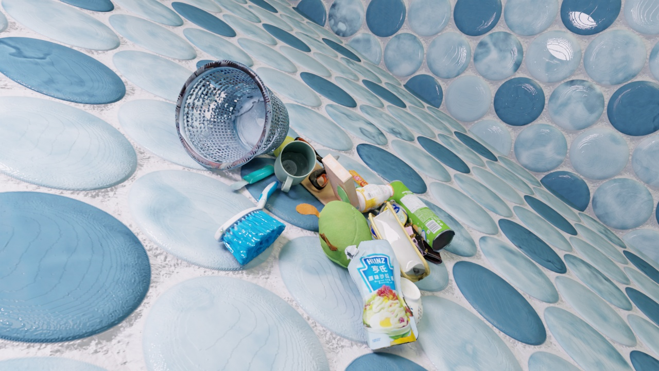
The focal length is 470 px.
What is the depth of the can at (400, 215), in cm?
117.2
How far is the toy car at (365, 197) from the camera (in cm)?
123.8
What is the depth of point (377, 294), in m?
0.818
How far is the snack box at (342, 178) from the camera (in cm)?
109.4
